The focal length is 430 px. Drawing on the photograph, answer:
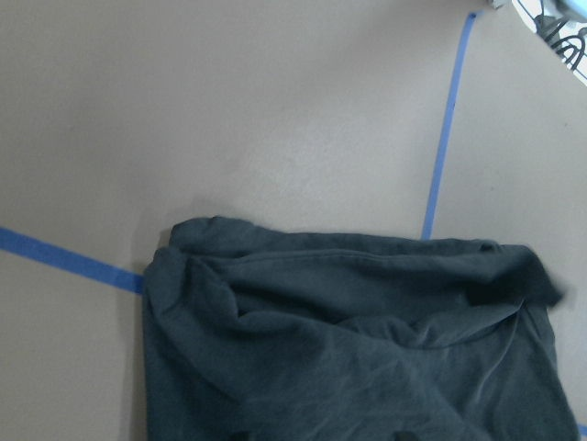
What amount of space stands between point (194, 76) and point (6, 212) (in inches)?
5.13

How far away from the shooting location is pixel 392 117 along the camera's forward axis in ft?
1.15

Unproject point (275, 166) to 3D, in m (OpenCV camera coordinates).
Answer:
(-0.012, -0.038, 0.288)

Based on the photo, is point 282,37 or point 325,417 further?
point 282,37

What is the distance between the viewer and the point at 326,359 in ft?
0.88

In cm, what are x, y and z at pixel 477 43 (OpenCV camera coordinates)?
(18.1, -17.7, 42.1)

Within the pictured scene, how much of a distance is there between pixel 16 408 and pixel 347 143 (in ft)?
0.84

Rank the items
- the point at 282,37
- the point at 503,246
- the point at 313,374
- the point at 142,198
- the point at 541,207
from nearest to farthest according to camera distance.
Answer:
the point at 142,198
the point at 313,374
the point at 282,37
the point at 503,246
the point at 541,207

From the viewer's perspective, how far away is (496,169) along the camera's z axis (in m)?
0.41

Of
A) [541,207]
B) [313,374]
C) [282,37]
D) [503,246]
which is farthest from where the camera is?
[541,207]

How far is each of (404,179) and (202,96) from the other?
0.17 meters

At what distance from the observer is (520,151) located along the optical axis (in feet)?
1.43

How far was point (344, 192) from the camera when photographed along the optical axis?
1.033 ft

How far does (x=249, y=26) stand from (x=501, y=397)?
1.169ft

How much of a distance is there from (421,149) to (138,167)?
23.2cm

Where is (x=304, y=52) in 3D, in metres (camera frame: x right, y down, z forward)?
(0.008, -0.124, 0.312)

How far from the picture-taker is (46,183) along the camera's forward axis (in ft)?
0.71

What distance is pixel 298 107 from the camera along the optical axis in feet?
1.00

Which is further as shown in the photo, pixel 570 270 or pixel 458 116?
pixel 570 270

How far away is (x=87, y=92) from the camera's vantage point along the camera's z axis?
0.23 metres

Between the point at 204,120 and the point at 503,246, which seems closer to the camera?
the point at 204,120

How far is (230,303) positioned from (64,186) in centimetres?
10.8

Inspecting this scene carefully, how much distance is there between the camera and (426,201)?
14.08 inches
